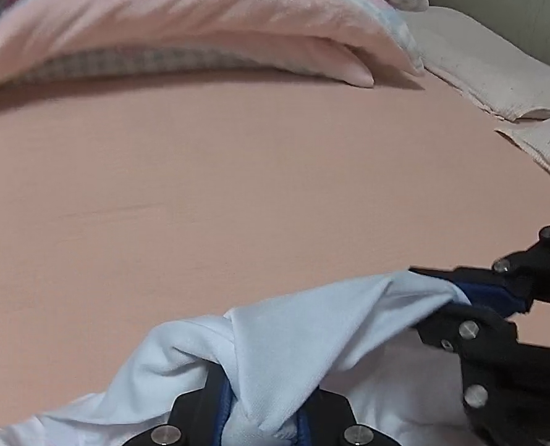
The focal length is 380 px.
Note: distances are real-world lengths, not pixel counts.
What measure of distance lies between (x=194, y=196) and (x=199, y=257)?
0.253ft

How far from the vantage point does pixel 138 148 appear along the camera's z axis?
41.1 centimetres

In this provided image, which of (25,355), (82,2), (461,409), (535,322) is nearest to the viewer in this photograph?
(461,409)

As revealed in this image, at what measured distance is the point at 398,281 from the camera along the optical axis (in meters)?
0.12

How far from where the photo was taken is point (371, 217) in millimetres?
361

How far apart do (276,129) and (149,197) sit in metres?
0.19

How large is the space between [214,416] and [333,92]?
1.806ft

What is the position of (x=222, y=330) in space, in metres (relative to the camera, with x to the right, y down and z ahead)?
(-0.016, 0.032, 0.109)

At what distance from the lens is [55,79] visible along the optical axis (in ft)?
1.80

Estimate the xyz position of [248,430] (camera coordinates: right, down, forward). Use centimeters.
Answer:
(-0.6, 5.0, 8.2)

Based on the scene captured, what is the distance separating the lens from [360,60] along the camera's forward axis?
1.926 ft

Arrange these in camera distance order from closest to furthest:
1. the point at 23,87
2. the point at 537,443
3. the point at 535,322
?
the point at 537,443 < the point at 535,322 < the point at 23,87

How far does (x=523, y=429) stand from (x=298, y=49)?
57.7 cm

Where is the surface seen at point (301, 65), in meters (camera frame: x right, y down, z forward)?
(0.045, -0.256, 0.576)

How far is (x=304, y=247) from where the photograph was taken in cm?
32.4

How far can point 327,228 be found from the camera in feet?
1.13

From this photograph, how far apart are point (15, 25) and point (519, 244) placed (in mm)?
708

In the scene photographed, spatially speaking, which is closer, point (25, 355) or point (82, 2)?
point (25, 355)

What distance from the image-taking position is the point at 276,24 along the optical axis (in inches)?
19.02

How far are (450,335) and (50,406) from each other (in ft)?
0.79

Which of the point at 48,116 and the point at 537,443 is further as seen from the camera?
the point at 48,116

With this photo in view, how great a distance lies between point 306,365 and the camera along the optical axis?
0.09 metres

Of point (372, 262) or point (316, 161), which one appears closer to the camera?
point (372, 262)
